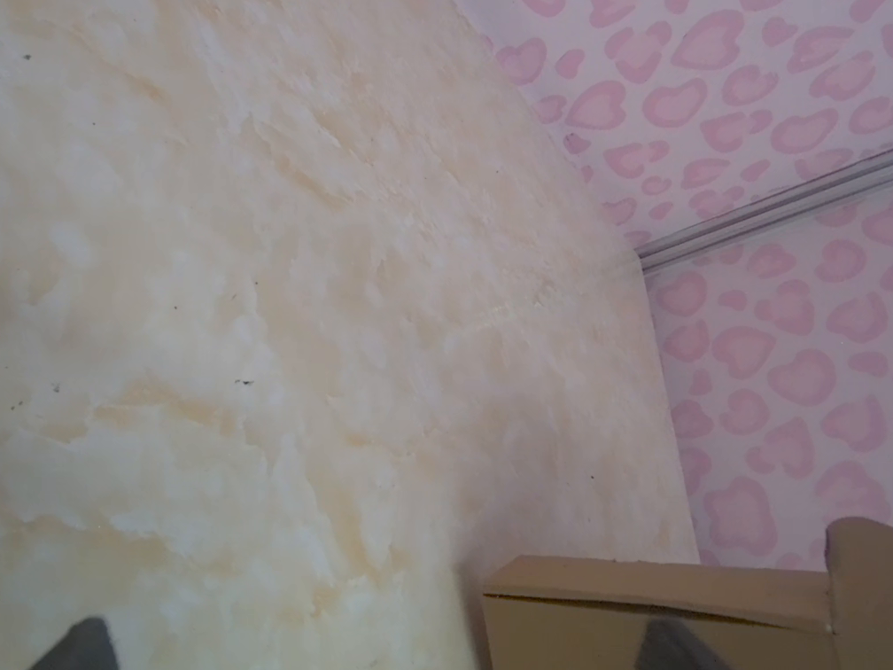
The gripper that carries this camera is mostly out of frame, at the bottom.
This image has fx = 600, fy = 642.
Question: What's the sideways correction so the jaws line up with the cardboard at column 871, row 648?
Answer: 16.4 centimeters to the right, roughly.

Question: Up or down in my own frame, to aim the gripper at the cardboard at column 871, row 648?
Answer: You'd move down.

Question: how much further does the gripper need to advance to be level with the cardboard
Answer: About 6.6 centimeters, forward only.

